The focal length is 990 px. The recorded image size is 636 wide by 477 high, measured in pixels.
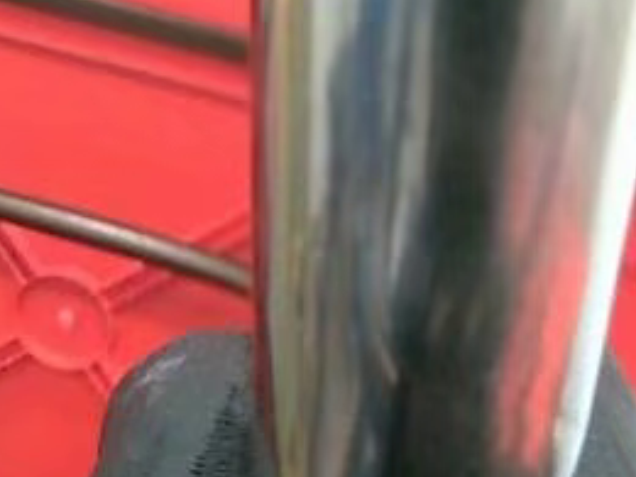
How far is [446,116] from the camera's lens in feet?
0.18

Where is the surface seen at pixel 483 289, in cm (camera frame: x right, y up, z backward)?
(0.9, -0.3, -5.8)

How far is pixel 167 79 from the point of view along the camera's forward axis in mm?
562

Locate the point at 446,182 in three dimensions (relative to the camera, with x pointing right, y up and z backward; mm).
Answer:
(7, 3, -56)

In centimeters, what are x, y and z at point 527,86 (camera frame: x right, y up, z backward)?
(1.1, 0.8, -5.4)

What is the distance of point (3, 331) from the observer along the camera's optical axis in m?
0.65

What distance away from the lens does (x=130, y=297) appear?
61.7 centimetres

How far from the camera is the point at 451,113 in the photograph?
0.05 metres

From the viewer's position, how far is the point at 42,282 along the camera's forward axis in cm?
62.4

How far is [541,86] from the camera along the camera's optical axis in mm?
54

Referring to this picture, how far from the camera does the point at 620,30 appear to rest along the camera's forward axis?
0.179 feet

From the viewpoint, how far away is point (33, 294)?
628 mm
